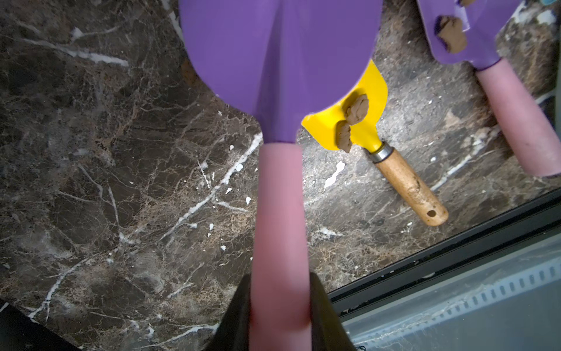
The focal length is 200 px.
- Tell me if the purple round trowel located at (x=279, y=55) is up or down from the wooden handle located at (x=394, y=167) in this photo.
[A] up
[B] down
- A
- Using the wooden handle located at (x=394, y=167) as the anchor, say whether the purple round trowel located at (x=279, y=55) is right or left of it in the image.
[A] left
[B] right
- A
- camera-relative depth of the wooden handle located at (x=394, y=167) versus the purple round trowel located at (x=279, y=55): closer or farther?
[A] farther
[B] closer
- A
